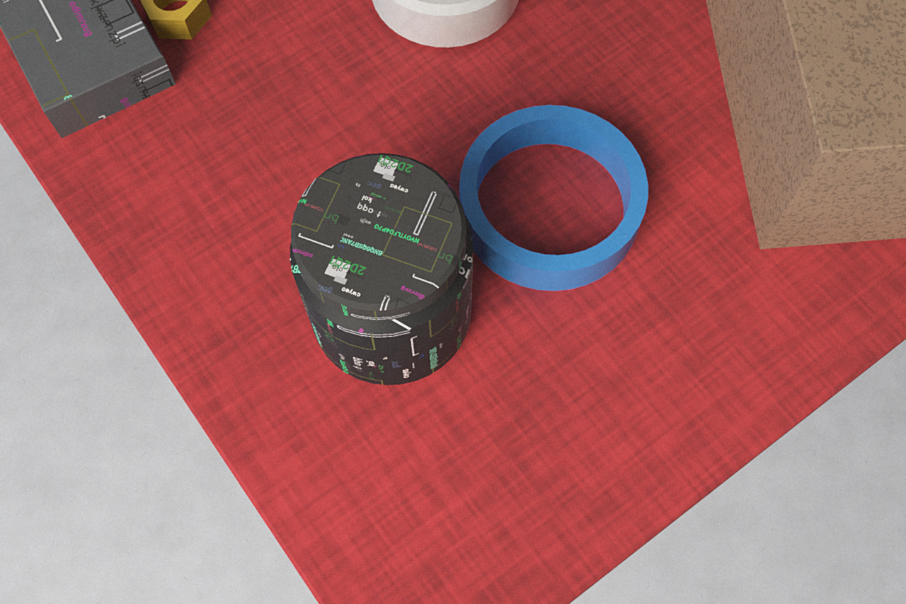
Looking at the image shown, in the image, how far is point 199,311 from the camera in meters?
0.51

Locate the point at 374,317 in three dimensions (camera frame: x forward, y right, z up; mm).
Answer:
(417, -32, -6)

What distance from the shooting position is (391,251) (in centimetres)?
41.7

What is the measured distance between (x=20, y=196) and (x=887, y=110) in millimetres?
1347

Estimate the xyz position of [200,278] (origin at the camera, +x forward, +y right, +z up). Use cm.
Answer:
(51.8, -12.6, 1.2)

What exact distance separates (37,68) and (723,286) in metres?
0.37

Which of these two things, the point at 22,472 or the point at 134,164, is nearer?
the point at 134,164

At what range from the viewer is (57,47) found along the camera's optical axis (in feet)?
1.76

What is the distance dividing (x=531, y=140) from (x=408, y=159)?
0.411 feet

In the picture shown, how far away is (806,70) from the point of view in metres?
0.45

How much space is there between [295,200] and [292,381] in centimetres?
9.8

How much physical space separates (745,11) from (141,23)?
12.24 inches

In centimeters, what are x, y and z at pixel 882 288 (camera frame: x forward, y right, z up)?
(51.4, 21.3, 0.7)

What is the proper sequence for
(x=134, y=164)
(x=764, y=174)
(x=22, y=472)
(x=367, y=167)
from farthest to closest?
(x=22, y=472)
(x=134, y=164)
(x=764, y=174)
(x=367, y=167)

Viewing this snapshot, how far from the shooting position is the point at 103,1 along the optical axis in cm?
54.9

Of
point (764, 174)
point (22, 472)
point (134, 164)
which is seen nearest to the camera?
point (764, 174)

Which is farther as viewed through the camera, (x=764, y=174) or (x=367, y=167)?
(x=764, y=174)

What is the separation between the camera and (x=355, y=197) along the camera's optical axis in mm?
427

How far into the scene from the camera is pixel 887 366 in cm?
140.5

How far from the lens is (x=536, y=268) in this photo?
492 mm

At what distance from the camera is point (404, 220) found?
0.42m

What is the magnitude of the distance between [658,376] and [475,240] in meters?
0.11

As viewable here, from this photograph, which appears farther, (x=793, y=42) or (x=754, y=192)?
(x=754, y=192)
